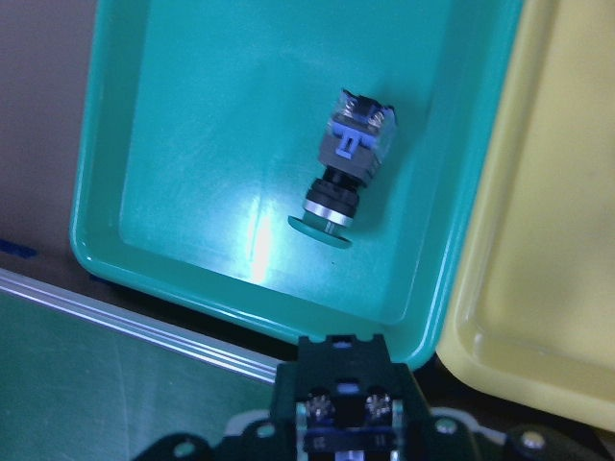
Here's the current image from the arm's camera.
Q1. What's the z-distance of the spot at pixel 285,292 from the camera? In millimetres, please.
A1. 289

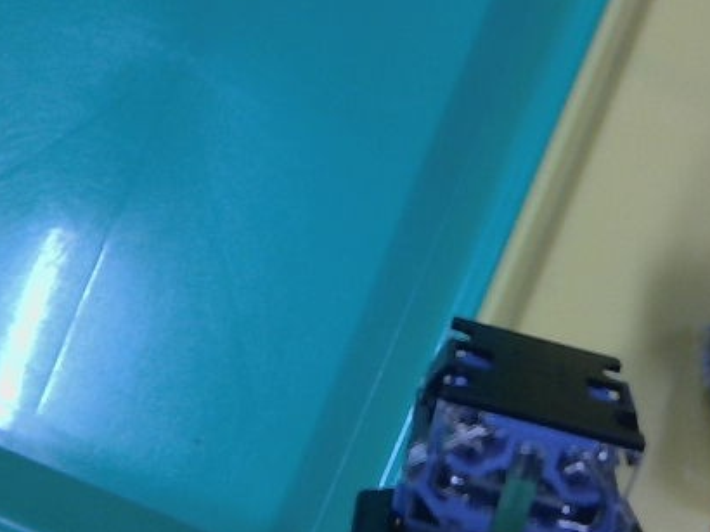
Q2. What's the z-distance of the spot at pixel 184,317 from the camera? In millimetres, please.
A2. 287

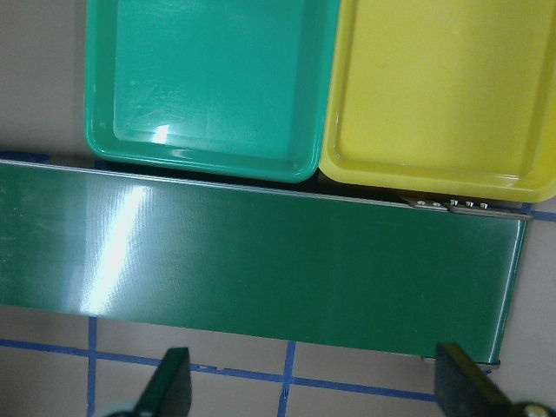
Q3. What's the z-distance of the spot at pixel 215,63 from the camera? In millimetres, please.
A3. 427

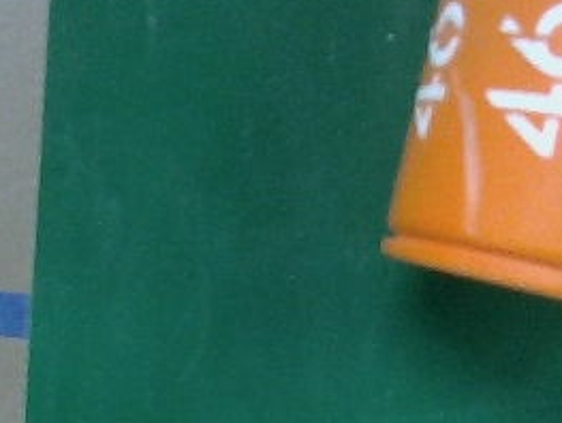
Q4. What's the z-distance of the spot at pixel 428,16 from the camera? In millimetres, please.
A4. 151

